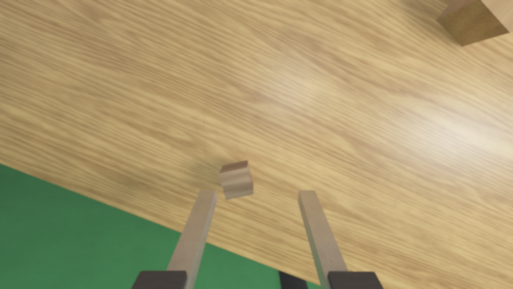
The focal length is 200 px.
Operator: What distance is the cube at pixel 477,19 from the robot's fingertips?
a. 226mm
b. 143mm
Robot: a
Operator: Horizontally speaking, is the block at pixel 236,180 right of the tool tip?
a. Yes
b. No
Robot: b
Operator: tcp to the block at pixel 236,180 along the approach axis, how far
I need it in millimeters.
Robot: 16mm
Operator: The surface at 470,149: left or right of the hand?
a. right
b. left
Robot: a
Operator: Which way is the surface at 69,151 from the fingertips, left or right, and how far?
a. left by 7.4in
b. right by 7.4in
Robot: a
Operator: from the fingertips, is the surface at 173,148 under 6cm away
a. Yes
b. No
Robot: b
